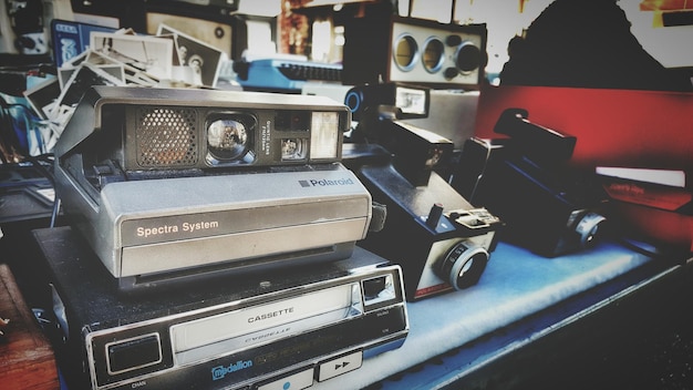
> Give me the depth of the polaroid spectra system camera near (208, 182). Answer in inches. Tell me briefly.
Looks like 11.3 inches.
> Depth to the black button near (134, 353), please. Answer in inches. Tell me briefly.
Depth: 10.1 inches.
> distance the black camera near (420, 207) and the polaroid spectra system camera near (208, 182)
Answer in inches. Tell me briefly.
6.6 inches or so.
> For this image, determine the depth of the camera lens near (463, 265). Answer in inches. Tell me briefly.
15.5 inches.
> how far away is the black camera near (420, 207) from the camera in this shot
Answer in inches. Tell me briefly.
It's about 16.1 inches away.
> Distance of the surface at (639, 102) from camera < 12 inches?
Nope.
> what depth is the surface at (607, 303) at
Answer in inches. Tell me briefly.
About 18.1 inches.
